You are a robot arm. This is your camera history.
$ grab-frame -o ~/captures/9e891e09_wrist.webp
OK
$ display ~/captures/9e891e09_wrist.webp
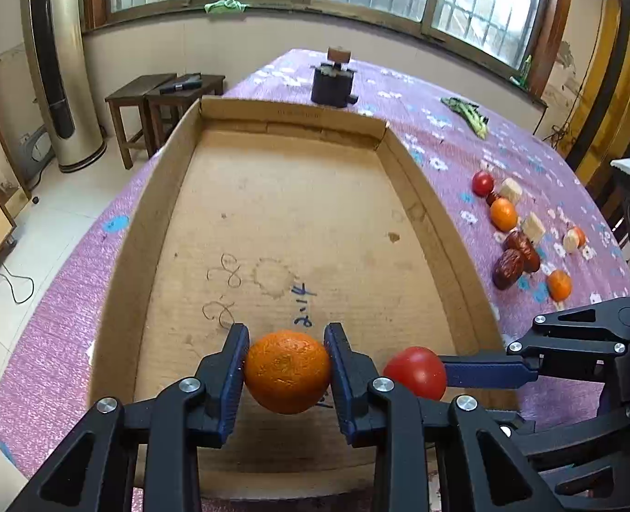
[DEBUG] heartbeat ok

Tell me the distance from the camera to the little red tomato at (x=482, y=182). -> about 11.4 inches
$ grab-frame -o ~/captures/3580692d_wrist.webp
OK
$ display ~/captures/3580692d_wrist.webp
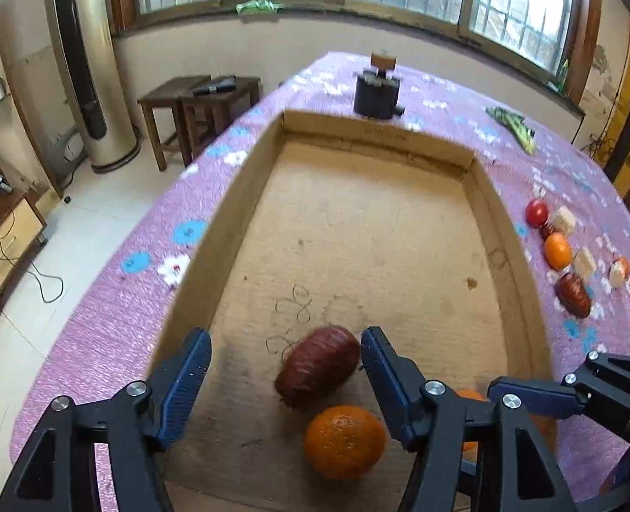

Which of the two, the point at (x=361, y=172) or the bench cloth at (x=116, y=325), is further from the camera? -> the point at (x=361, y=172)
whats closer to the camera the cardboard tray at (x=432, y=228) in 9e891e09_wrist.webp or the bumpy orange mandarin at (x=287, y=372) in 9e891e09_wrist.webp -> the bumpy orange mandarin
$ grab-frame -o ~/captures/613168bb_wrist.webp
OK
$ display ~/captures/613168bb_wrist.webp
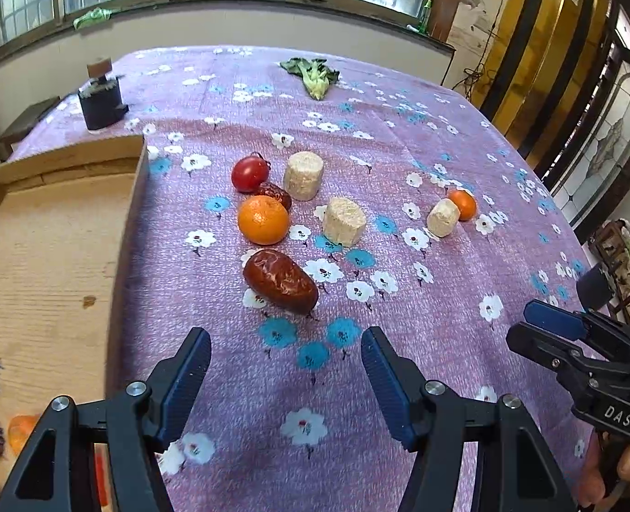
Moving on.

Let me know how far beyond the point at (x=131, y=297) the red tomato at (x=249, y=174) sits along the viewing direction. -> about 2.4 inches
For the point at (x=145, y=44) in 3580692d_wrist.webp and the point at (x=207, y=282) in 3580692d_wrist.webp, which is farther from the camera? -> the point at (x=145, y=44) in 3580692d_wrist.webp
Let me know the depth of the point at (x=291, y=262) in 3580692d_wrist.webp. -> about 6.9 inches
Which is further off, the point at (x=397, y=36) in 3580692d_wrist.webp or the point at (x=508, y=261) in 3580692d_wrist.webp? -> the point at (x=397, y=36) in 3580692d_wrist.webp
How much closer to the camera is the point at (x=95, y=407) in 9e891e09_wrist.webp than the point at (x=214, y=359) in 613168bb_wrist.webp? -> 3.7 inches
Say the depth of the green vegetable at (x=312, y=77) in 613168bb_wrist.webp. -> about 15.4 inches
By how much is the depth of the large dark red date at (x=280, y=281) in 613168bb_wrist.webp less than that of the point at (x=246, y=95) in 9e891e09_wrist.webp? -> 7.3 inches
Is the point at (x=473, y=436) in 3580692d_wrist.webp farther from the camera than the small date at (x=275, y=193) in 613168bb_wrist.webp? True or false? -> false
